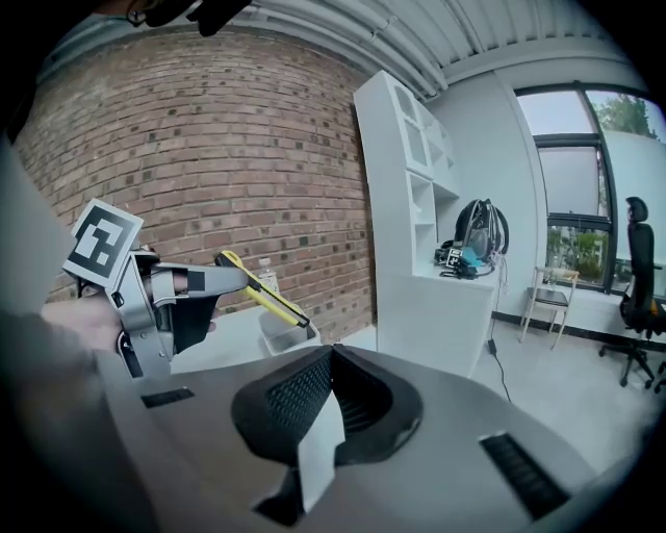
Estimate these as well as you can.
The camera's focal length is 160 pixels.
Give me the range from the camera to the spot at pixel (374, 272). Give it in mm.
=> The camera is 997 mm from the spot at pixel (374, 272).
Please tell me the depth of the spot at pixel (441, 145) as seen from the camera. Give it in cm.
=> 89.9 cm.
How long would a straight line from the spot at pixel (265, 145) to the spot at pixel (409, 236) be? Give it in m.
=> About 0.764 m.
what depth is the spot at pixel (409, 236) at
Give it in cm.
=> About 68.3 cm.
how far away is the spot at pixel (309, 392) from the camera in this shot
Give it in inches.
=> Roughly 3.0 in.
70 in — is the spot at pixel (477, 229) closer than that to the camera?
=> yes
